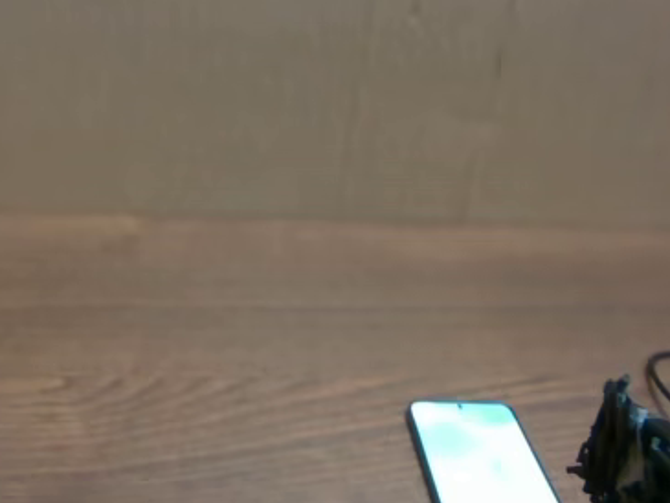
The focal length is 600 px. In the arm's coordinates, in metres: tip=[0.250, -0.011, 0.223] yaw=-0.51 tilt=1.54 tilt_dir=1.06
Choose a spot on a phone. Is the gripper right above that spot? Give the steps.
Phone: at (496, 502)
Where the gripper would land: below the image
Gap right in the image ≈ 0.158 m
Gap up in the image ≈ 0.166 m
Image right, in the arm's axes = (cos(yaw), sin(yaw)) = (cos(-0.51), sin(-0.51)) = (0.873, -0.488)
Image up, in the arm's axes = (-sin(yaw), cos(yaw)) = (0.488, 0.873)
Move = gap right · image right + gap up · image up = 0.158 · (0.873, -0.488) + 0.166 · (0.488, 0.873) = (0.219, 0.068) m
Goal = tip + move = (0.250, -0.011) + (0.219, 0.068) = (0.469, 0.057) m
Length of the move = √(0.219² + 0.068²) = 0.229 m
Lined up (within 0.02 m)? 0.229 ≥ 0.02, so no
